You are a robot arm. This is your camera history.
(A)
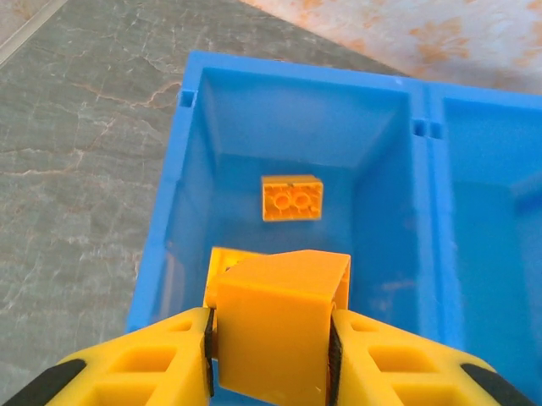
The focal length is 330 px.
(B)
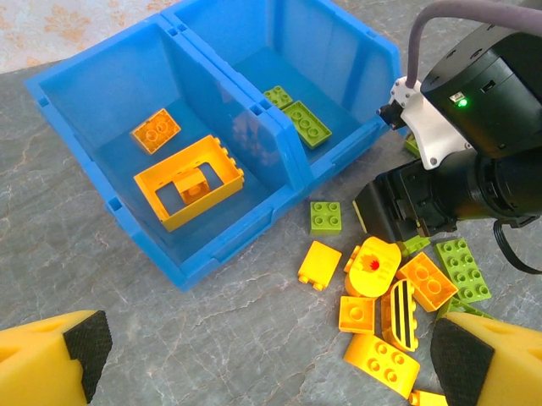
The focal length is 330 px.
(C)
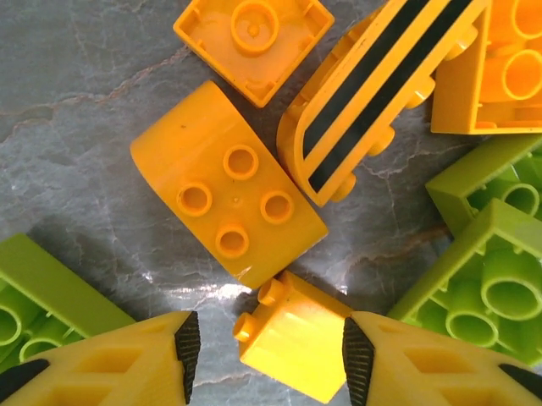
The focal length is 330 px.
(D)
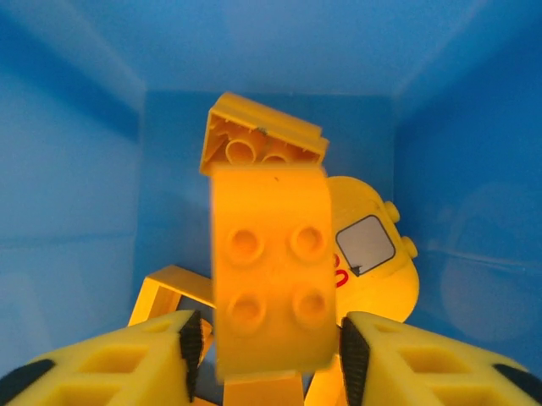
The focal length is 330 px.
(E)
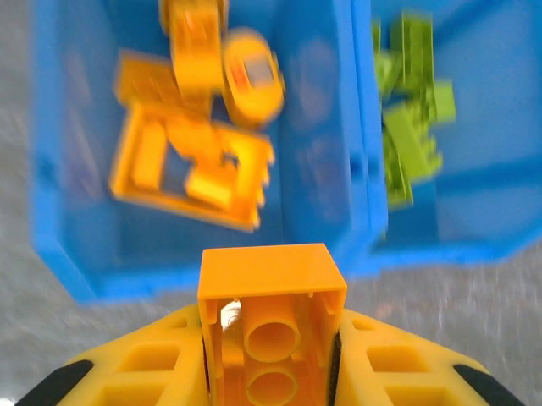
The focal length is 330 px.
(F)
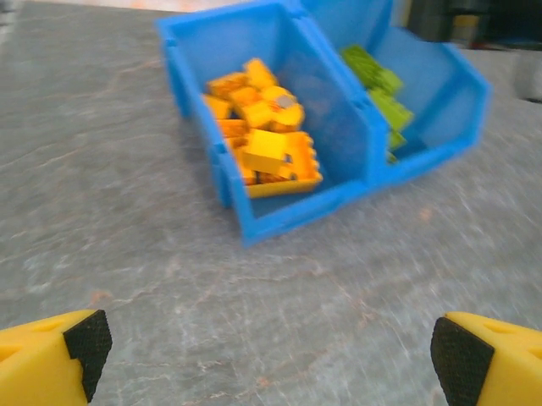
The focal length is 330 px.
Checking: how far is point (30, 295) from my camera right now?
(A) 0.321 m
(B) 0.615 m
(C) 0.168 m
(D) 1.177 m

(A) 0.321 m

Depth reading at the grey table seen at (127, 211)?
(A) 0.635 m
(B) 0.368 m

(B) 0.368 m

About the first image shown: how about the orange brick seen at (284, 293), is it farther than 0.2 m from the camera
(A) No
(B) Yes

(A) No

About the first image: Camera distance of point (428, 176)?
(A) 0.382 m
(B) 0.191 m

(B) 0.191 m

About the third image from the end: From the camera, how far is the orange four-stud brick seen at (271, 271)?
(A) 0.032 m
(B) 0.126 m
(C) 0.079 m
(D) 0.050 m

(C) 0.079 m

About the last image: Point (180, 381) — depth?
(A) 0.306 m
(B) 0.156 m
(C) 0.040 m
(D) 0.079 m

(A) 0.306 m

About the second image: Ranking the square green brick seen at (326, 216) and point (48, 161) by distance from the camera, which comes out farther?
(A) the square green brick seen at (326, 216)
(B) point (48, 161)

(B) point (48, 161)

